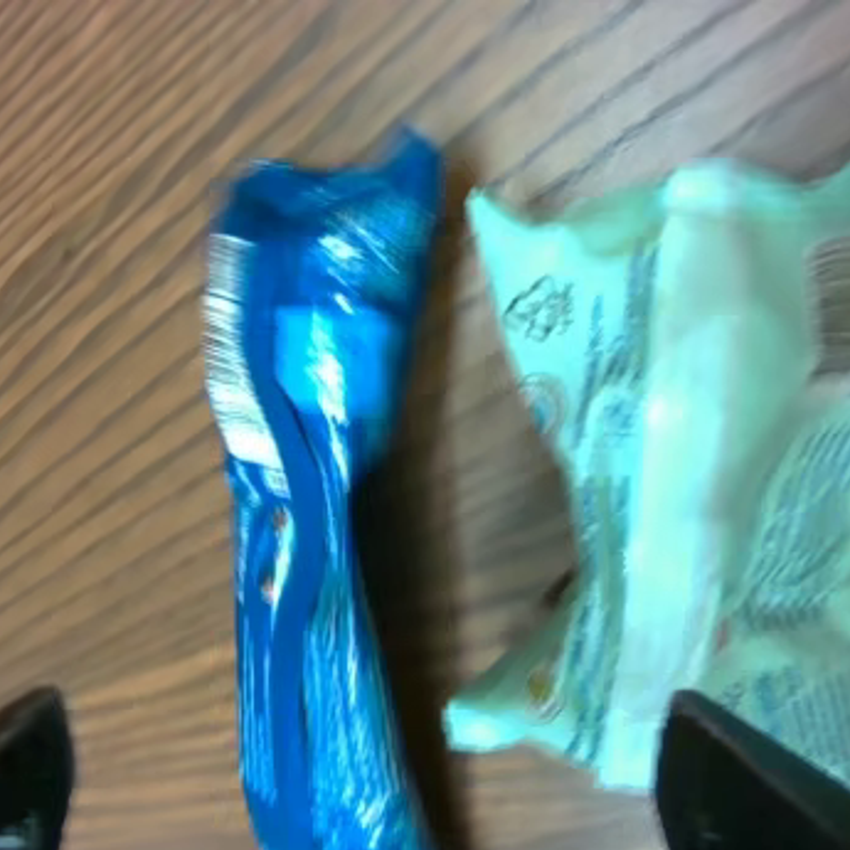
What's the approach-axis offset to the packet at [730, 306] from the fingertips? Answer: 36 millimetres
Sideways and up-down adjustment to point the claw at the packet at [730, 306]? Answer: Right: 51 millimetres, up: 42 millimetres
